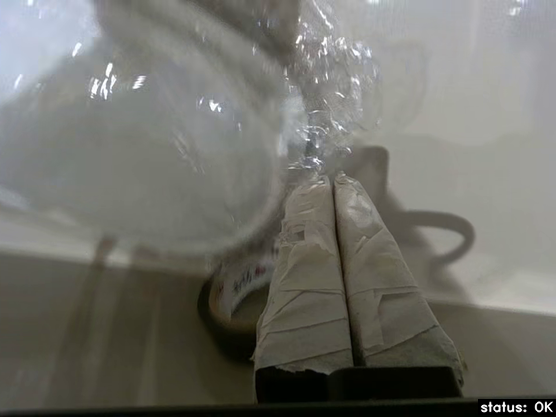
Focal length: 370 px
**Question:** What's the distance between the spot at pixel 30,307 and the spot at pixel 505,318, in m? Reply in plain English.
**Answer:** Straight-line distance, the spot at pixel 30,307 to the spot at pixel 505,318: 0.228 m.

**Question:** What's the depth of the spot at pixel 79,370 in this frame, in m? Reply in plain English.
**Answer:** The camera sees the spot at pixel 79,370 at a depth of 0.162 m.

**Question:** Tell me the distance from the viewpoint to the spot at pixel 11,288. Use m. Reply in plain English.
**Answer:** In camera coordinates, the spot at pixel 11,288 has a depth of 0.176 m.

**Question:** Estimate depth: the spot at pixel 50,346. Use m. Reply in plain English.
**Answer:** The spot at pixel 50,346 is at a depth of 0.166 m.

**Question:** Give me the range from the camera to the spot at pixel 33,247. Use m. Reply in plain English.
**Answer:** From the lens, the spot at pixel 33,247 is about 0.187 m away.

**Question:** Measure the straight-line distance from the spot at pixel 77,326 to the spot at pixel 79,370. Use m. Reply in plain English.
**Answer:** The spot at pixel 77,326 and the spot at pixel 79,370 sit about 0.019 m from each other.

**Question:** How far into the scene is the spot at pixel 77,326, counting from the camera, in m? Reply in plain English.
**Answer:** The spot at pixel 77,326 has a depth from the camera of 0.172 m.

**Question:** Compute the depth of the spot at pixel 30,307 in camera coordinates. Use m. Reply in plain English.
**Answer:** The estimated depth of the spot at pixel 30,307 from the camera is 0.173 m.

